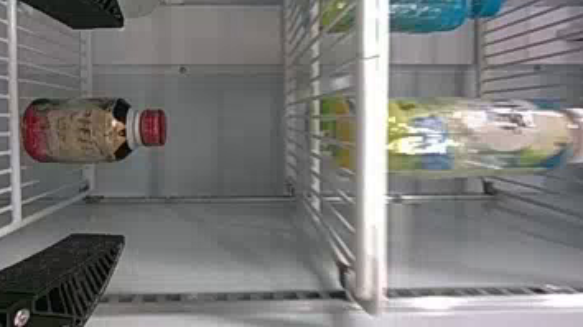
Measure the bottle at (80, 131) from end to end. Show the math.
True span ≈ 13.2 cm
Edge pixels: (22, 131), (165, 131)
Span in pixels = 165 − 22 = 143 px
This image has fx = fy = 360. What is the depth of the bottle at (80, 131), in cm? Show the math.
Distance = focal length × true span ÷ span in pixels = 360 × 13.2 ÷ 143 = 33.2 cm
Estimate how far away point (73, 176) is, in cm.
48.3
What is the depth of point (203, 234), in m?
0.353
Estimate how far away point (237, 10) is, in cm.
50.9
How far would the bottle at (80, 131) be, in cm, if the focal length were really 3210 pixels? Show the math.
Distance = focal length × true span ÷ span in pixels = 3210 × 13.2 ÷ 143 = 296.3 cm
